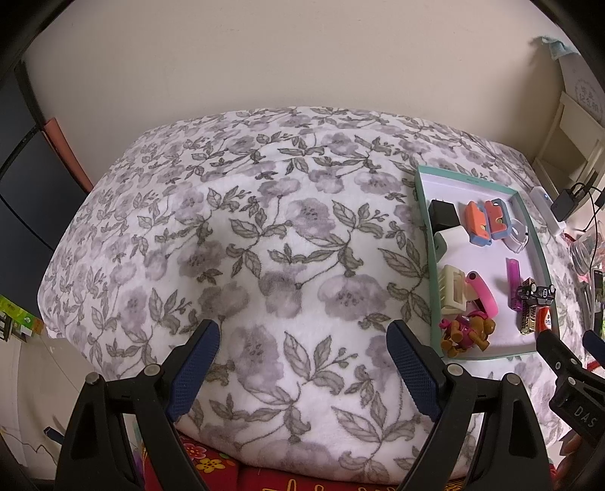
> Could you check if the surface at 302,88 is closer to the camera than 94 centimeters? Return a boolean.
True
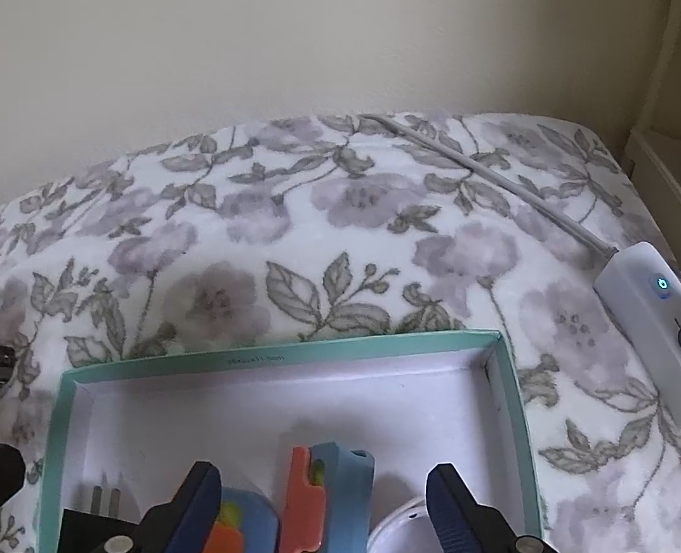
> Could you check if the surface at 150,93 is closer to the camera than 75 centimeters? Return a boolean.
True
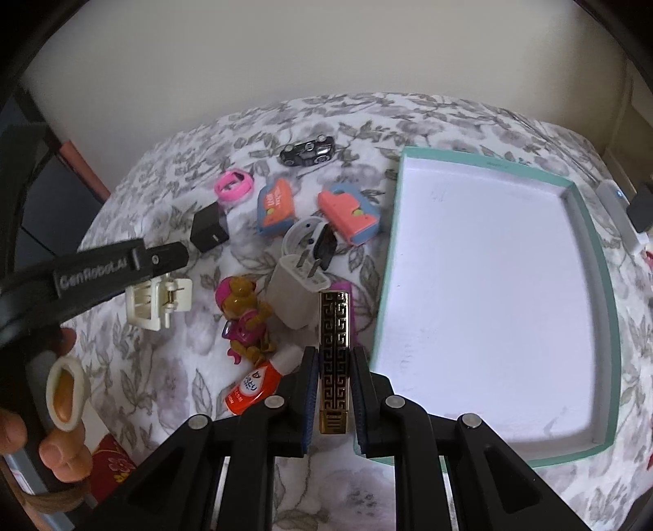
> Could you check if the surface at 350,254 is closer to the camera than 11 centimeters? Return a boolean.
False
